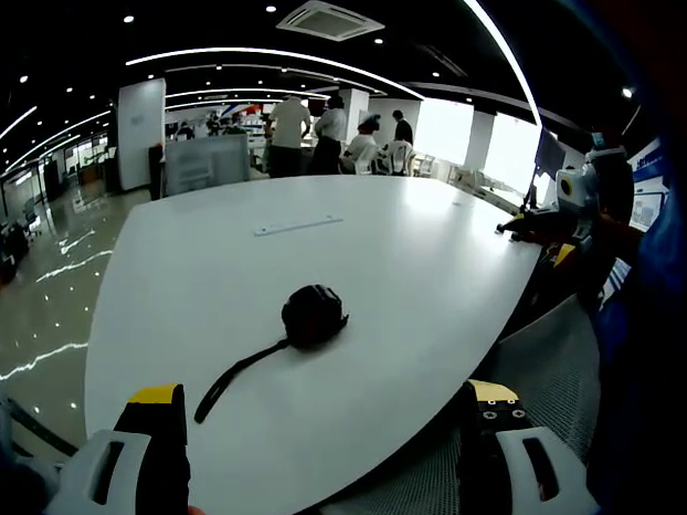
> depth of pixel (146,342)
10.2 in
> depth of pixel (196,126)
176.4 in
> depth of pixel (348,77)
188.8 in
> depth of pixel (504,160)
149.3 in
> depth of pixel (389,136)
225.0 in
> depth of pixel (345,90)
209.7 in
